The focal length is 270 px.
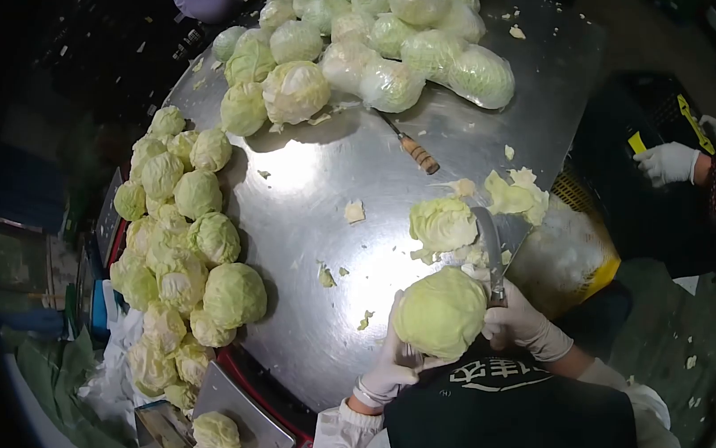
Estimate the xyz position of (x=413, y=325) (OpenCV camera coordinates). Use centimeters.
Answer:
(6.0, 11.4, 28.9)

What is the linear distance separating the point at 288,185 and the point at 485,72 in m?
0.457

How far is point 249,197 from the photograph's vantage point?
622 millimetres

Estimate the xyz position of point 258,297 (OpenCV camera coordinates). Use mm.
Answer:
(-194, 135, 483)

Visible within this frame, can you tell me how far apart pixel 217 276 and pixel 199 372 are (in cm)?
28.5

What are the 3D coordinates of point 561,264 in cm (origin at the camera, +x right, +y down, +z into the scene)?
(64.6, 12.7, 69.4)

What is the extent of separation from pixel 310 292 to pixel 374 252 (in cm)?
15.2

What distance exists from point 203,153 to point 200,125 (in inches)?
13.91

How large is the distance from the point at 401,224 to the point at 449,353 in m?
0.252

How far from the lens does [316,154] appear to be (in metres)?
0.581

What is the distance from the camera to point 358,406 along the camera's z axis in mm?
321

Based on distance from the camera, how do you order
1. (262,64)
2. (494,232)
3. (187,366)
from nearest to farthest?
(494,232)
(187,366)
(262,64)

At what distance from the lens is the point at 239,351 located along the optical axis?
56.5 centimetres

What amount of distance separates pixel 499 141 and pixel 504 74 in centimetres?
13.6

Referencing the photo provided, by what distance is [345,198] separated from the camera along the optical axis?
0.532 m

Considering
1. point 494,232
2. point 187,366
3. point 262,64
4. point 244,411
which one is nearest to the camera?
point 494,232

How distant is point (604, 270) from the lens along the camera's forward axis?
23.08 inches

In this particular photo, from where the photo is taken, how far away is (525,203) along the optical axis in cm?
40.8

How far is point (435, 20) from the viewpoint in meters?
0.459

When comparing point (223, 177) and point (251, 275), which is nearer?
point (251, 275)

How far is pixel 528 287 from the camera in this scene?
2.496 feet

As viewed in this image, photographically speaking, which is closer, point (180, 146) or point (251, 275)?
point (251, 275)
